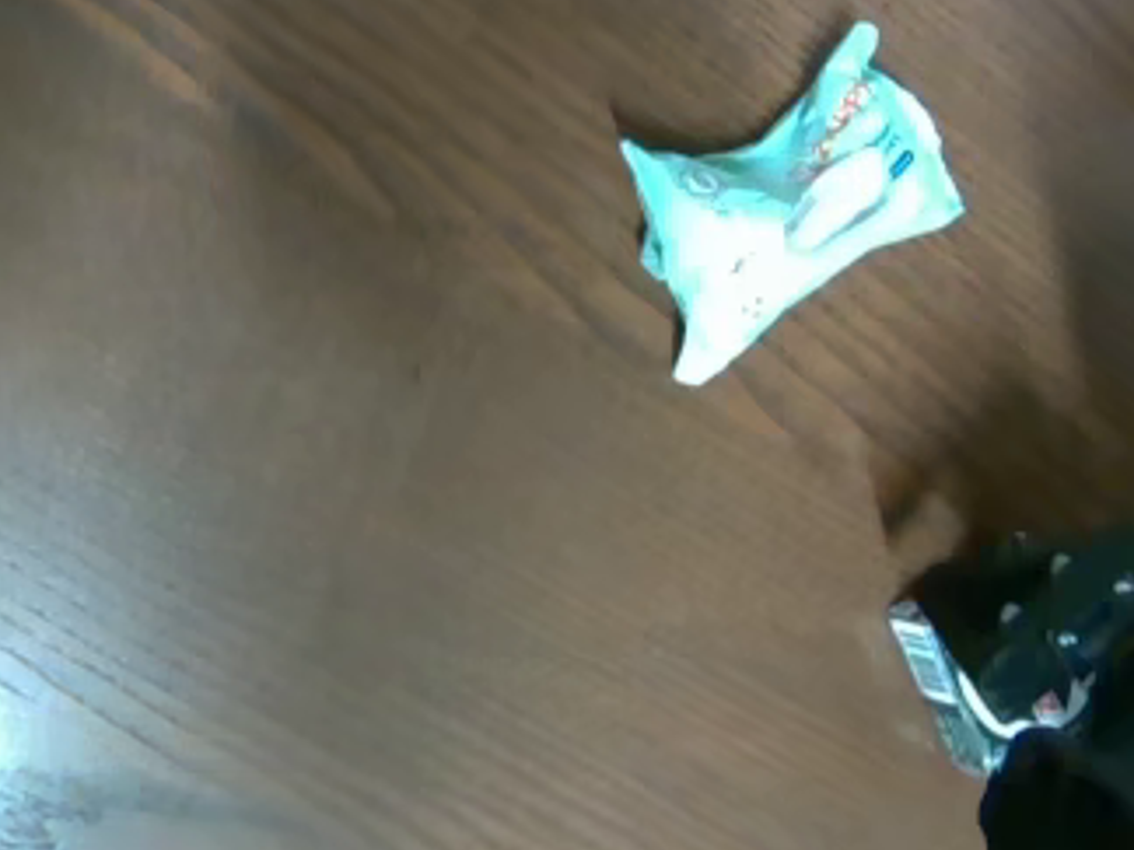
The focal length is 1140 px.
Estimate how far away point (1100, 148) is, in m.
0.43
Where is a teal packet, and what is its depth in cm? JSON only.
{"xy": [764, 215], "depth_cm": 35.1}
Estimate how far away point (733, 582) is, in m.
0.39
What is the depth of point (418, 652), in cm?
36.4
